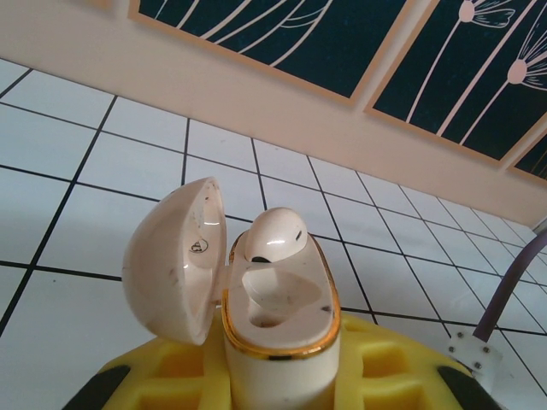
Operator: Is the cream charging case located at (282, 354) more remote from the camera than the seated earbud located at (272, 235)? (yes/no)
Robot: No.
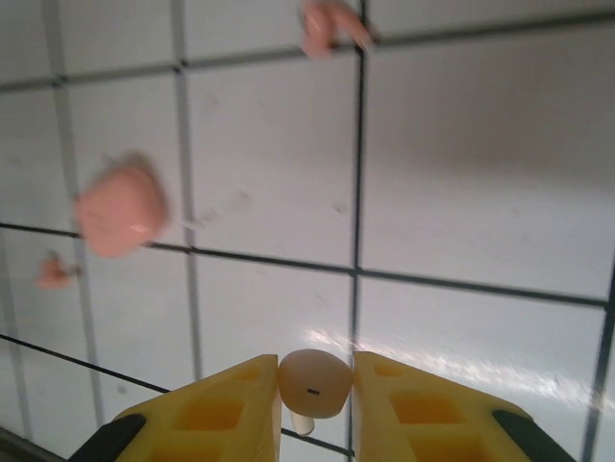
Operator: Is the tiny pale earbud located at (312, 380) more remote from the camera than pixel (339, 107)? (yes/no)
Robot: No.
